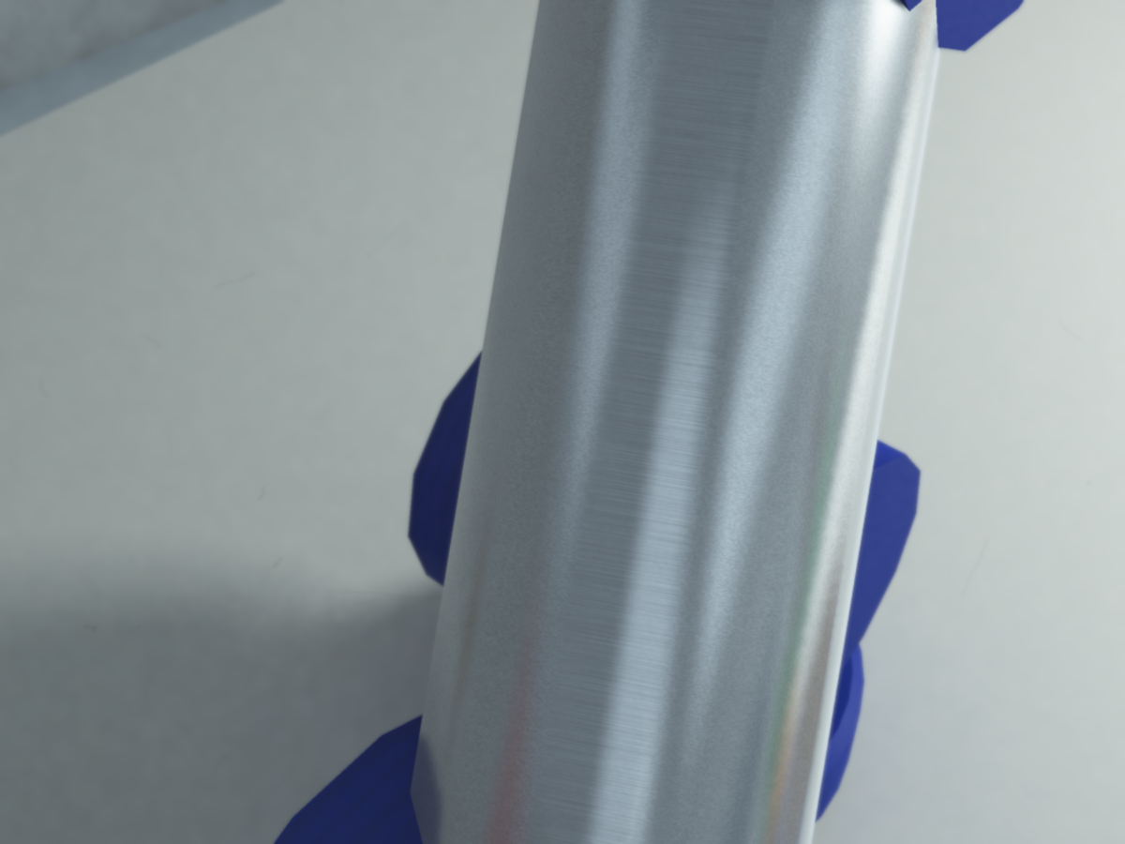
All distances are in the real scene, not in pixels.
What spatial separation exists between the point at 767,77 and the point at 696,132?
1.4 centimetres

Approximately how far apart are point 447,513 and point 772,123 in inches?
6.94

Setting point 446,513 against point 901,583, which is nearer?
point 446,513

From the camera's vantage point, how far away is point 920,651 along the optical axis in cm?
45.7

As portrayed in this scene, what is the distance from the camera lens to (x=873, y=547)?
36.0 centimetres

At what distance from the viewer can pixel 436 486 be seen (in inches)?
14.20

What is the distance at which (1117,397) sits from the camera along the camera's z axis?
21.47 inches

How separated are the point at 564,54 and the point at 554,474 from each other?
0.233 ft

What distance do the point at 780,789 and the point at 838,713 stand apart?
0.183m

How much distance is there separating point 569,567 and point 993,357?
394 millimetres

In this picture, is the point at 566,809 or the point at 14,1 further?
the point at 14,1

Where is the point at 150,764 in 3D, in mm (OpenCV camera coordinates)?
(-132, 110, 431)

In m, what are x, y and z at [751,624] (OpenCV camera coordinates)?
(0.030, 0.033, 0.217)

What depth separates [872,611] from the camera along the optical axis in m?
0.392

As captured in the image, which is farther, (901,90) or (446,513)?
(446,513)

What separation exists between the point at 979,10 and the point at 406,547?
30.6cm

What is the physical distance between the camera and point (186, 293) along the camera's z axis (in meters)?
0.605

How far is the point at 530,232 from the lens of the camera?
0.230 m

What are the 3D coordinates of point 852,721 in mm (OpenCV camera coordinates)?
(86, 89, 401)

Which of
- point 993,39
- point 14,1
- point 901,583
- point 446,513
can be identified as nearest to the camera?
point 446,513

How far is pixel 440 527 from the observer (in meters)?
0.366

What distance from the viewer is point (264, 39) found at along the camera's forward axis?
77.1 centimetres

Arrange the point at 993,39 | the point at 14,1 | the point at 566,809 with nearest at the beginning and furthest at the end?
the point at 566,809 < the point at 993,39 < the point at 14,1
